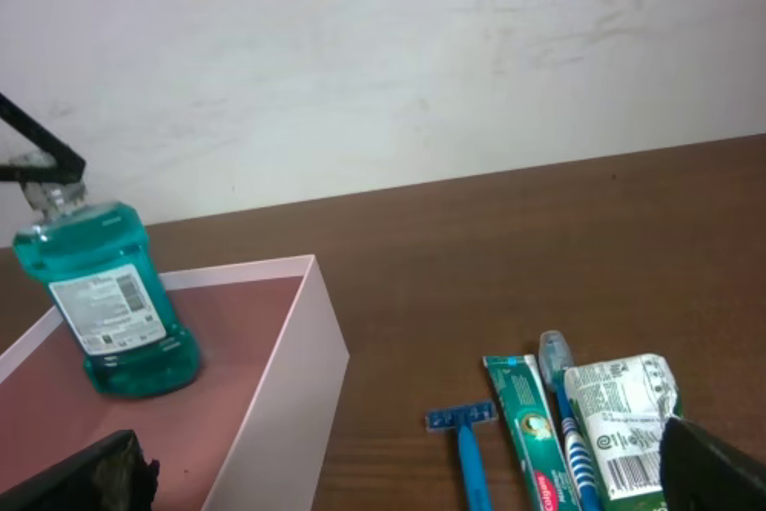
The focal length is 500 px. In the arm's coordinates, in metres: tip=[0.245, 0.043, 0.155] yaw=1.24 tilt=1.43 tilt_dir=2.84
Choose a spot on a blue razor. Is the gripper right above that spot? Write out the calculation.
Blue razor: at (456, 419)
Going straight down, the gripper lands: below the image
Offset right in the image ≈ 0.010 m
Offset up in the image ≈ 0.143 m
Image right, in the arm's axes = (cos(yaw), sin(yaw)) = (cos(1.24), sin(1.24)) = (0.325, 0.946)
Image up, in the arm's axes = (-sin(yaw), cos(yaw)) = (-0.946, 0.325)
Move = offset right × image right + offset up × image up = 0.010 × (0.325, 0.946) + 0.143 × (-0.946, 0.325) = (-0.132, 0.056) m
New position = tip + move = (0.245, 0.043) + (-0.132, 0.056) = (0.113, 0.099) m
Distance to move = √((-0.132)² + 0.056²) = 0.143 m
Lined up (within 0.02 m)? 0.143 ≥ 0.02, so no
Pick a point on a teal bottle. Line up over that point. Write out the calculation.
Teal bottle: at (82, 250)
Going straight down, the gripper lands: below the image
Offset right in the image ≈ -0.183 m
Offset up in the image ≈ 0.186 m
Image right, in the arm's axes = (cos(yaw), sin(yaw)) = (cos(1.24), sin(1.24)) = (0.325, 0.946)
Image up, in the arm's axes = (-sin(yaw), cos(yaw)) = (-0.946, 0.325)
Move = offset right × image right + offset up × image up = -0.183 × (0.325, 0.946) + 0.186 × (-0.946, 0.325) = (-0.235, -0.113) m
New position = tip + move = (0.245, 0.043) + (-0.235, -0.113) = (0.010, -0.070) m
Distance to move = √((-0.235)² + (-0.113)²) = 0.261 m
Lined up before moving (within 0.02 m)? 0.261 ≥ 0.02, so no
